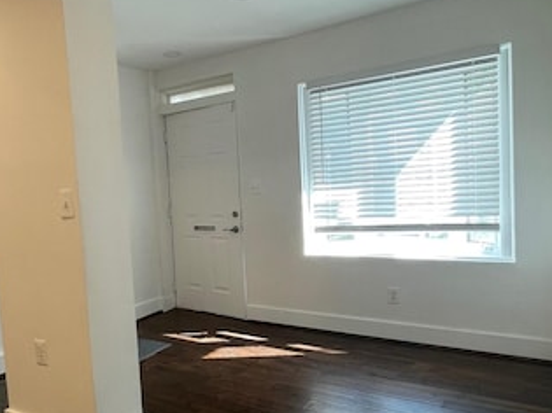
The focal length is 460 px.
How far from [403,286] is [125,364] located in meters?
2.34

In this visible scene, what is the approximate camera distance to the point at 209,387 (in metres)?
2.85

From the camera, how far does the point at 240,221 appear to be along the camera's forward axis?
14.2 feet

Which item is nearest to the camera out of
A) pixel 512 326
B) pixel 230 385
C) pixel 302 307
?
pixel 230 385

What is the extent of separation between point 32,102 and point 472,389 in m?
2.90

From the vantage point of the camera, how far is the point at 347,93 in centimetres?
392

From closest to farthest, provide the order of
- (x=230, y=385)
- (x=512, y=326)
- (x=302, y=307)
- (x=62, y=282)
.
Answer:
(x=62, y=282) < (x=230, y=385) < (x=512, y=326) < (x=302, y=307)

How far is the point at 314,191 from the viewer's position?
4101mm

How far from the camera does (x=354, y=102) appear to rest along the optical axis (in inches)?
153

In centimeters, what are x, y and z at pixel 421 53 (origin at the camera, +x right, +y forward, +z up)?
(99, 360, 109)

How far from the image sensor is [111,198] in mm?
2044

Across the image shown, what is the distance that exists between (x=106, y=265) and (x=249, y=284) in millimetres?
2424

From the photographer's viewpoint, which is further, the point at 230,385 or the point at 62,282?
the point at 230,385

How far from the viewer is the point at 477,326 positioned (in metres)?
3.53

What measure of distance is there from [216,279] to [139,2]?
264cm

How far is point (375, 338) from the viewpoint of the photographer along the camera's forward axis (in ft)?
12.5

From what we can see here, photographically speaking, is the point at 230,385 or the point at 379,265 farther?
the point at 379,265

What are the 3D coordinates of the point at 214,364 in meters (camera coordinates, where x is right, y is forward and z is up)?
(-0.47, 3.24, -1.16)

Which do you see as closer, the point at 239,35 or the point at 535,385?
the point at 535,385

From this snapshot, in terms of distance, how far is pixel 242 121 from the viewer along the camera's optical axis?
4.23 meters

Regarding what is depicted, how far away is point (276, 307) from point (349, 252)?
0.84m

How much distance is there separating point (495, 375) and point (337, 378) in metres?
0.96

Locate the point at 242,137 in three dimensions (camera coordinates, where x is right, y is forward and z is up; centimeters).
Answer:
(-35, 426, 63)
